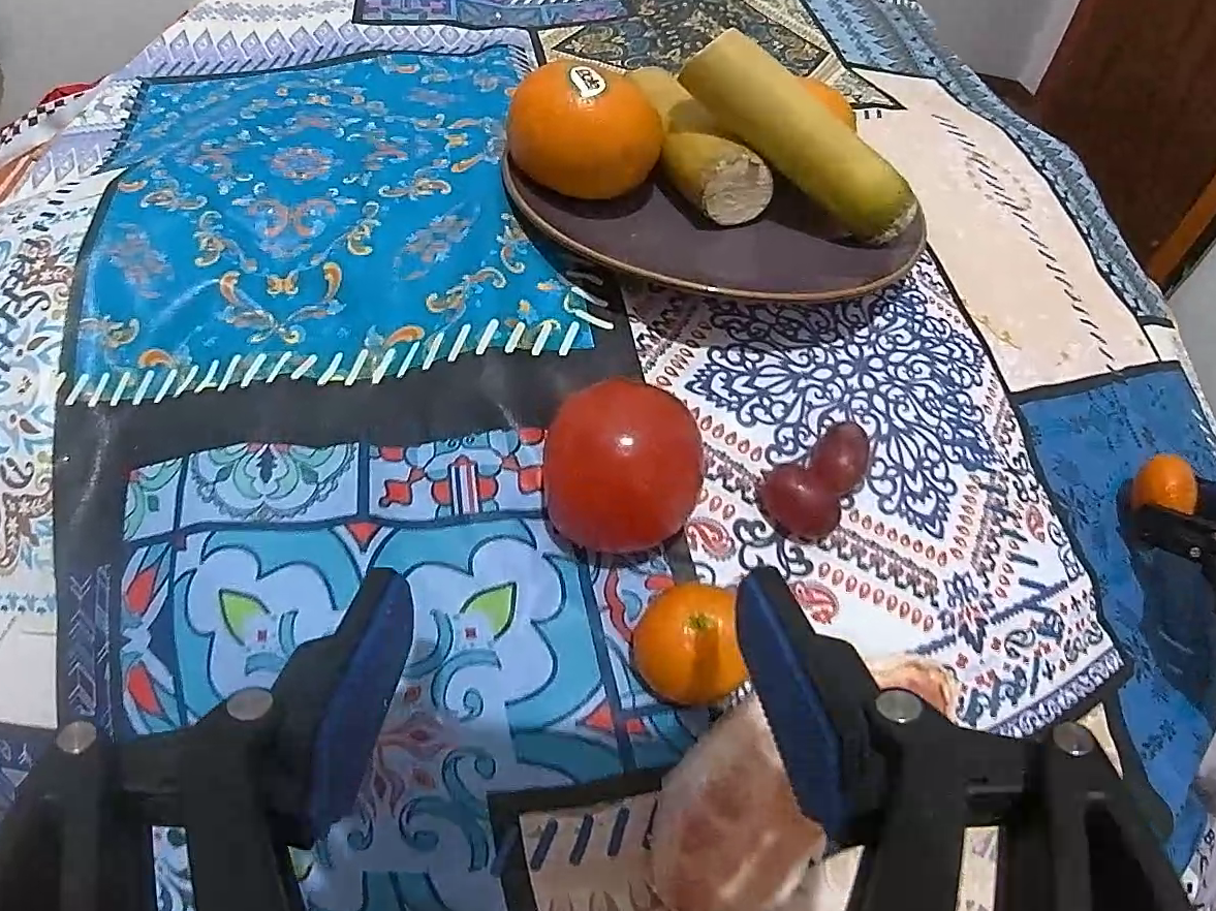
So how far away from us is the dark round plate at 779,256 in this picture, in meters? 0.247 meters
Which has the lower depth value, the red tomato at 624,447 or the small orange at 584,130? the red tomato
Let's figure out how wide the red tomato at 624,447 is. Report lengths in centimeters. 4.3 centimeters
